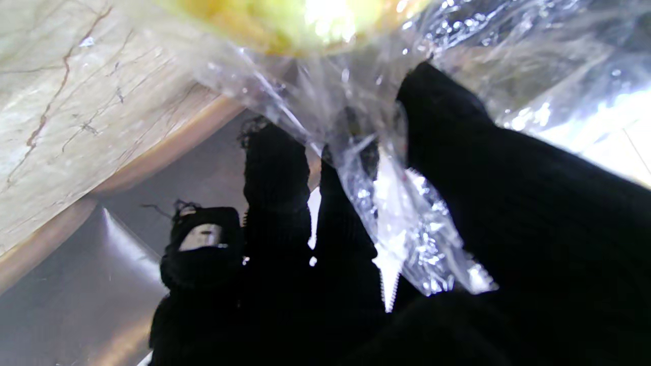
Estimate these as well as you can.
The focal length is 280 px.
### How far into the scene is the spot at pixel (113,338), counting from the camera?
a: 381 mm
b: 674 mm
c: 1191 mm
a

### What's the depth of the spot at pixel (54,323) in this frame?
a: 585 mm
b: 367 mm
b

### Camera distance of the spot at pixel (175,201)?
a: 431 mm
b: 892 mm
a

### Quick check: how far is the spot at pixel (645,167) from the spot at pixel (130,302)?
a: 2678 mm
b: 1371 mm
b

### Not the pixel distance, the real one: how far is the spot at pixel (217,129) from the spot at pixel (166,212)?
a: 109 mm
b: 156 mm
c: 225 mm
b

